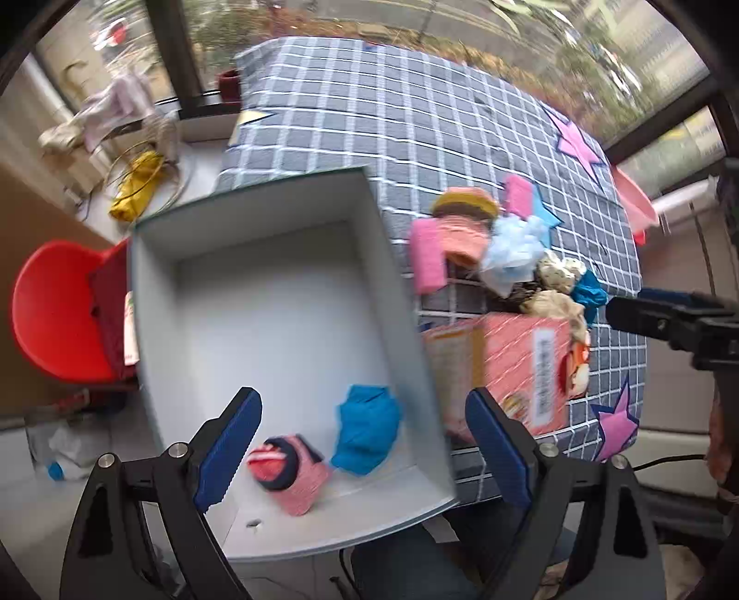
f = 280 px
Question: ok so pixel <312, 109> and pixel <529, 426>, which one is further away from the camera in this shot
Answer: pixel <312, 109>

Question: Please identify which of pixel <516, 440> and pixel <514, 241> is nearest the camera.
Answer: pixel <516, 440>

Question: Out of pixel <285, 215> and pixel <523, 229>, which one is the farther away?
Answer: pixel <523, 229>

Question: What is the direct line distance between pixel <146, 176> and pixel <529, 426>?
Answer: 116.5 centimeters

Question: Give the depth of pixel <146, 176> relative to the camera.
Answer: 69.1 centimeters

